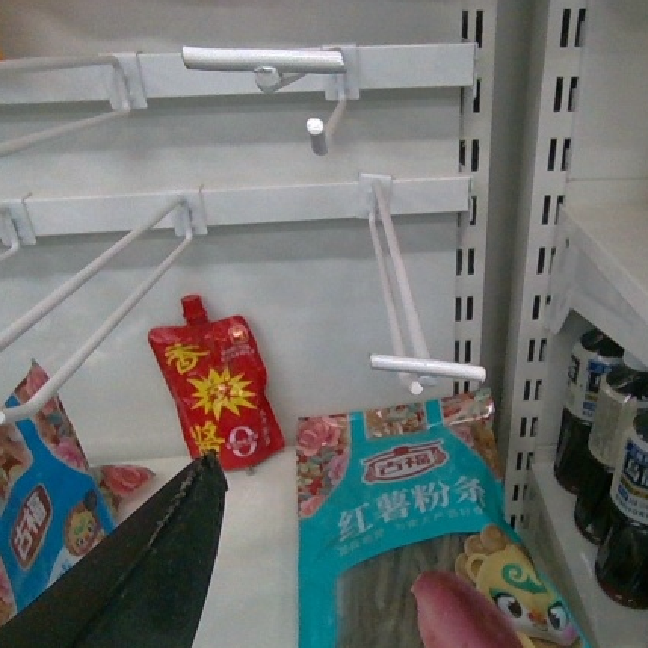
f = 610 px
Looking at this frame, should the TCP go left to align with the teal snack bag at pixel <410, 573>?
Yes.
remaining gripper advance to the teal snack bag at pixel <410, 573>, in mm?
220 millimetres.
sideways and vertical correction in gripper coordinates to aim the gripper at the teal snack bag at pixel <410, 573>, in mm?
Left 13 millimetres; down 295 millimetres.
